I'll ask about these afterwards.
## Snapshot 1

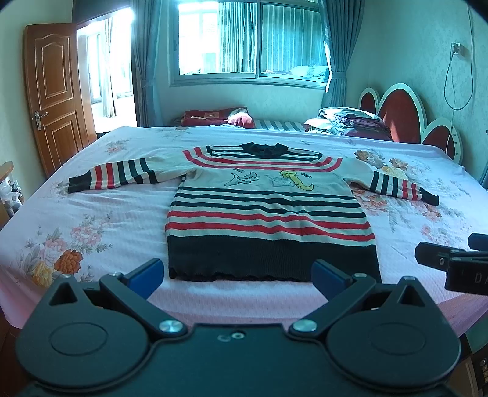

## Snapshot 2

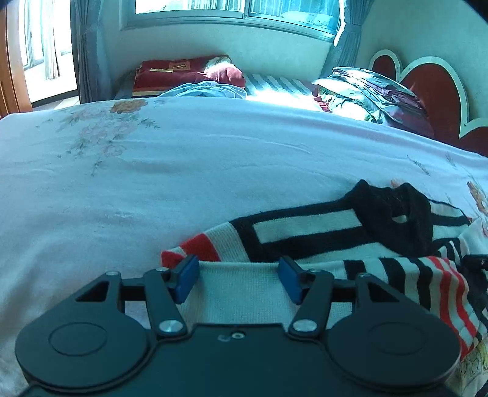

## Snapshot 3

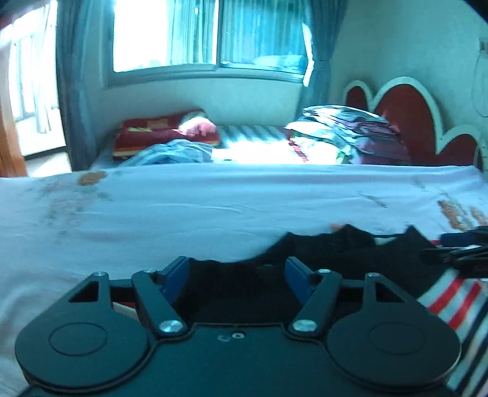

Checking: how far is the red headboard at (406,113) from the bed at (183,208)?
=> 1.612 metres
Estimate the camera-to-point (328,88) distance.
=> 1.672 metres
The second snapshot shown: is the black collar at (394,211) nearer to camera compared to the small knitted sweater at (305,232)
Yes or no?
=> no
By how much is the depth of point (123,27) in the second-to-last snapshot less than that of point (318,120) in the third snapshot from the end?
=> 0.605 metres
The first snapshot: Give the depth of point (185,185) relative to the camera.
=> 0.554 metres
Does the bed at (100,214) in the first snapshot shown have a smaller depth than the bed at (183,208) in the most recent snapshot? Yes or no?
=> no
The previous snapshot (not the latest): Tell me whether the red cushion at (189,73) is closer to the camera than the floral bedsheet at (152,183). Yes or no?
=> no
